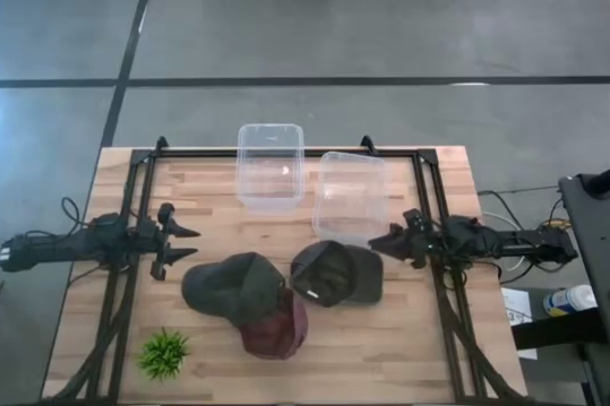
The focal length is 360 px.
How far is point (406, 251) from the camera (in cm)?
83.2
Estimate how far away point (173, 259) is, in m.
0.877
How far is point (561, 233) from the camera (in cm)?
90.8
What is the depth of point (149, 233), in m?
0.807
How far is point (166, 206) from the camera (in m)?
0.892
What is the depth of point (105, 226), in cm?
78.8
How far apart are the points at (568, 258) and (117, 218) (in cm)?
108.5
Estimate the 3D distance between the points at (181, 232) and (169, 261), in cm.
7.6
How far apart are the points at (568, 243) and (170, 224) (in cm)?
98.9
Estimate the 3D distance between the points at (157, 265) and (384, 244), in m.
0.529
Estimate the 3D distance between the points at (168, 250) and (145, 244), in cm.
5.2
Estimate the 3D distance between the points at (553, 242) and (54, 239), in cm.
118.7
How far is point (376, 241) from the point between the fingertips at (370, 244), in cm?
2.5
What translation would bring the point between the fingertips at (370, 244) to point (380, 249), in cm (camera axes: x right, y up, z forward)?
1.8, -0.8, -2.5
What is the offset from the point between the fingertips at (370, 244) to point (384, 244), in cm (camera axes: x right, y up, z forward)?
2.5, 0.3, -2.9
